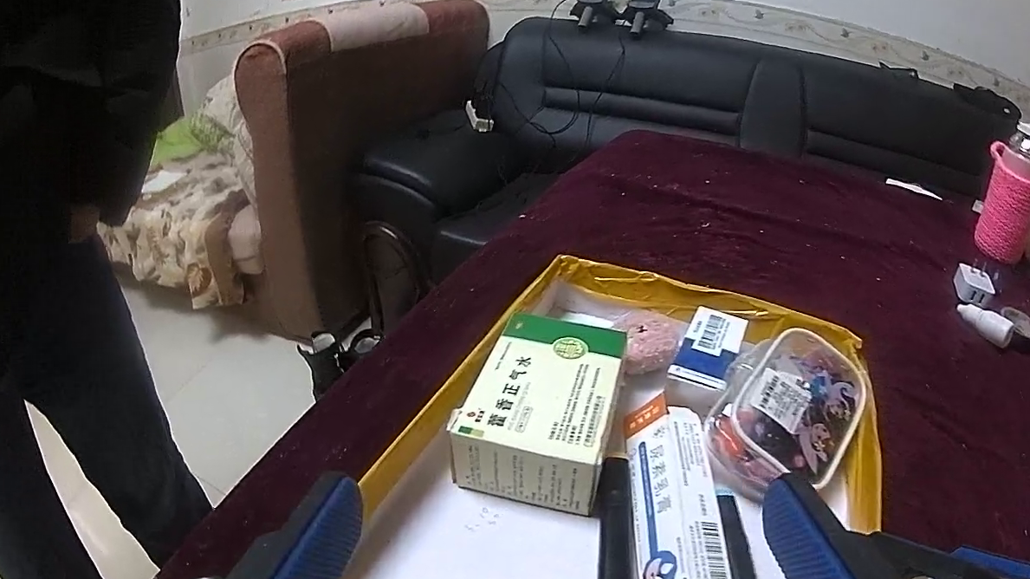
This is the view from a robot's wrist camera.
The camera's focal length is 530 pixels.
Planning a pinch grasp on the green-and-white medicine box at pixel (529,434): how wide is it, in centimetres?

7.1 centimetres.

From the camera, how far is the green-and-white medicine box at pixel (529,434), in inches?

9.6 inches.

